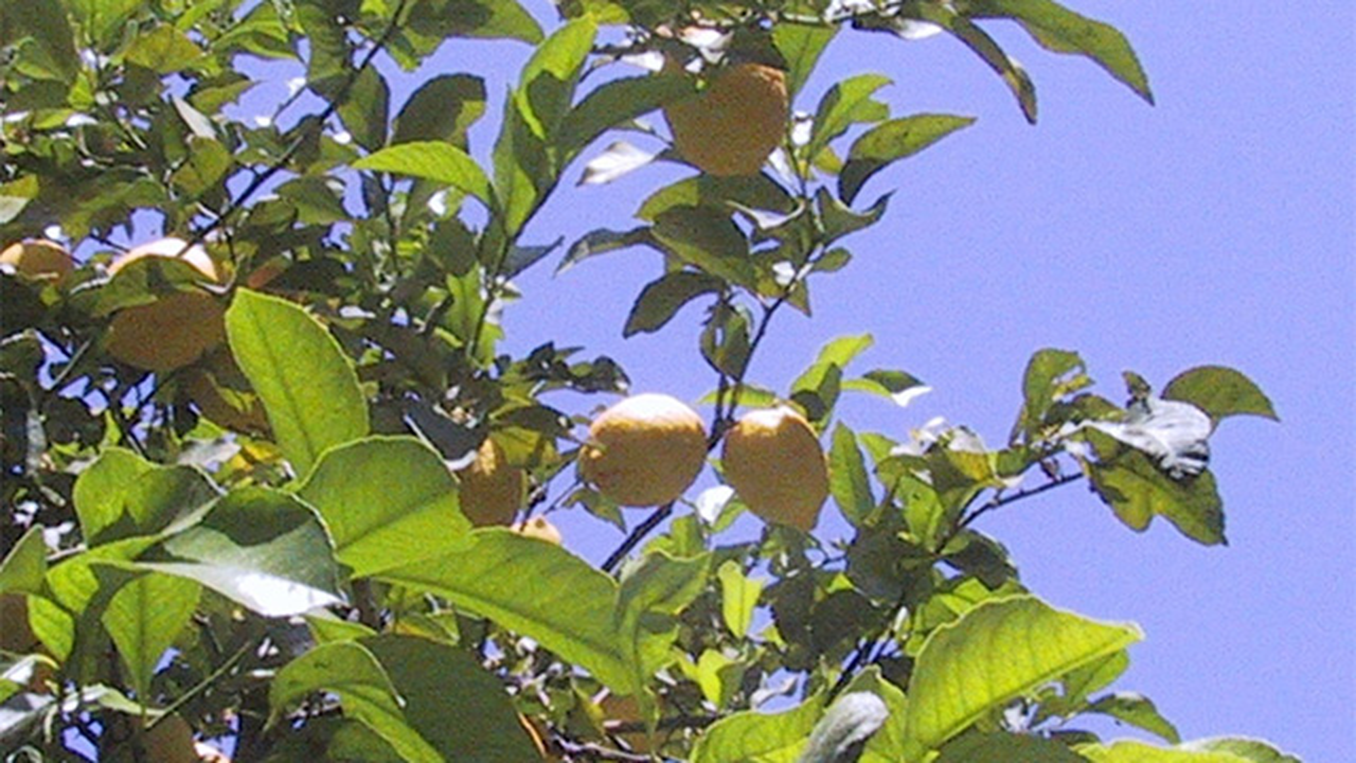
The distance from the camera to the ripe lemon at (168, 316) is 1.58 metres.
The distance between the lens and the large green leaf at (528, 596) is 1.21 metres.
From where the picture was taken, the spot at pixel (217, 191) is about 1.64 metres away.
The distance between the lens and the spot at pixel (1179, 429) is 1.58 metres.
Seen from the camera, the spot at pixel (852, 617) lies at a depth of 1.66 metres.
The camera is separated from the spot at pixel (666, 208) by 1.68 metres.
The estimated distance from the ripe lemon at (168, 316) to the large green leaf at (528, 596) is 0.45 metres.
